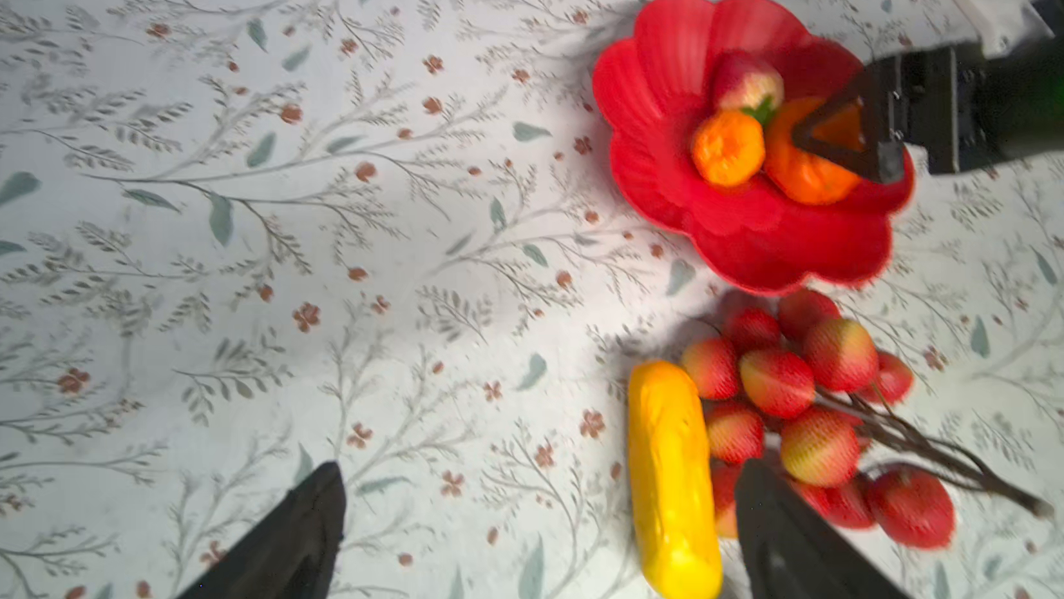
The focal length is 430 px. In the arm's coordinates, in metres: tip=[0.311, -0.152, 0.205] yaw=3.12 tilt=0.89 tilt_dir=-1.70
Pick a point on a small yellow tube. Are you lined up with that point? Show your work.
Small yellow tube: pixel (669, 450)
Where the gripper would land if lowered straight down: (495, 460)
Error right in the picture ≈ 0.096 m
Error up in the picture ≈ 0.004 m
Picture right, in the arm's axes = (cos(yaw), sin(yaw)) = (cos(3.12), sin(3.12)) = (-1.000, 0.022)
Picture up, in the arm's axes = (-sin(yaw), cos(yaw)) = (-0.022, -1.000)
Move = error right · picture right + error up · picture up = 0.096 · (-1.000, 0.022) + 0.004 · (-0.022, -1.000) = (-0.096, -0.002) m
Target = tip + move = (0.311, -0.152) + (-0.096, -0.002) = (0.215, -0.154) m
Length of the move = √((-0.096)² + (-0.002)²) = 0.096 m
Lined up (within 0.02 m)? 0.096 ≥ 0.02, so no
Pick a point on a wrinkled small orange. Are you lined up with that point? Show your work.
Wrinkled small orange: pixel (729, 141)
Where the gripper would land if lowered straight down: (495, 460)
Error right in the picture ≈ 0.167 m
Error up in the picture ≈ 0.200 m
Picture right, in the arm's axes = (cos(yaw), sin(yaw)) = (cos(3.12), sin(3.12)) = (-1.000, 0.022)
Picture up, in the arm's axes = (-sin(yaw), cos(yaw)) = (-0.022, -1.000)
Move = error right · picture right + error up · picture up = 0.167 · (-1.000, 0.022) + 0.200 · (-0.022, -1.000) = (-0.171, -0.196) m
Target = tip + move = (0.311, -0.152) + (-0.171, -0.196) = (0.140, -0.348) m
Length of the move = √((-0.171)² + (-0.196)²) = 0.260 m
Lined up (within 0.02 m)? 0.260 ≥ 0.02, so no
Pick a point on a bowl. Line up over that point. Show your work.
Bowl: pixel (768, 243)
Where the gripper would land if lowered straight down: (495, 460)
Error right in the picture ≈ 0.211 m
Error up in the picture ≈ 0.142 m
Picture right, in the arm's axes = (cos(yaw), sin(yaw)) = (cos(3.12), sin(3.12)) = (-1.000, 0.022)
Picture up, in the arm's axes = (-sin(yaw), cos(yaw)) = (-0.022, -1.000)
Move = error right · picture right + error up · picture up = 0.211 · (-1.000, 0.022) + 0.142 · (-0.022, -1.000) = (-0.214, -0.137) m
Target = tip + move = (0.311, -0.152) + (-0.214, -0.137) = (0.097, -0.289) m
Length of the move = √((-0.214)² + (-0.137)²) = 0.254 m
Lined up before moving (within 0.02 m)? 0.254 ≥ 0.02, so no
